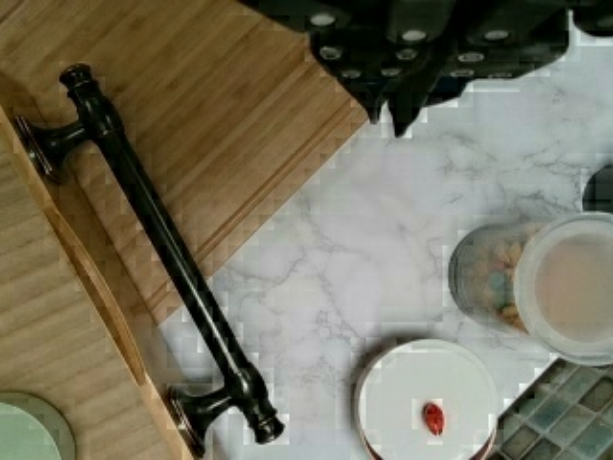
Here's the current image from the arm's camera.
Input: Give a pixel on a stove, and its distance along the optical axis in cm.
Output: No stove visible.
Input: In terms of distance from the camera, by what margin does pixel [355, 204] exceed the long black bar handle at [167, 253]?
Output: 10.4 centimetres.
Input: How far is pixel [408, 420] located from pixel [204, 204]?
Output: 24.6 centimetres.
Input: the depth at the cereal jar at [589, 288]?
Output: 41.5 centimetres.
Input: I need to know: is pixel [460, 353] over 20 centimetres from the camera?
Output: Yes.
